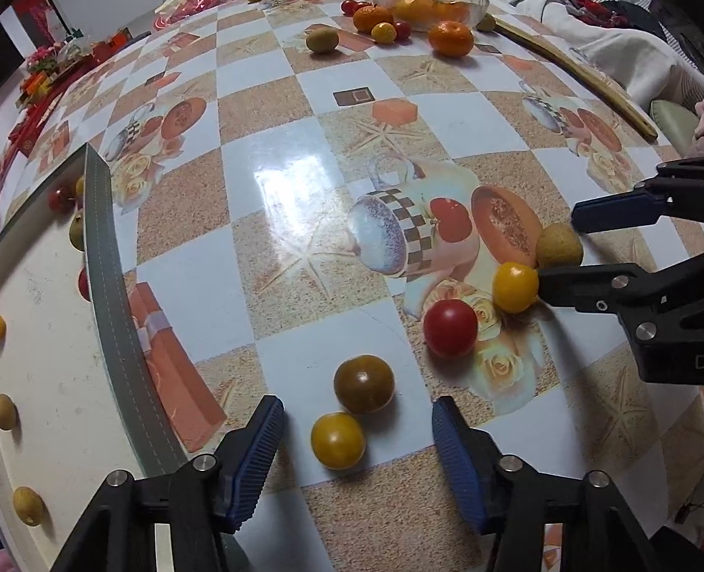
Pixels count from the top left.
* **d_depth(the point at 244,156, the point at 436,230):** 1.0 inches
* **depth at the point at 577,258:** 4.6 inches
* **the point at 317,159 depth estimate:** 6.6 inches
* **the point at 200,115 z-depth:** 7.6 inches
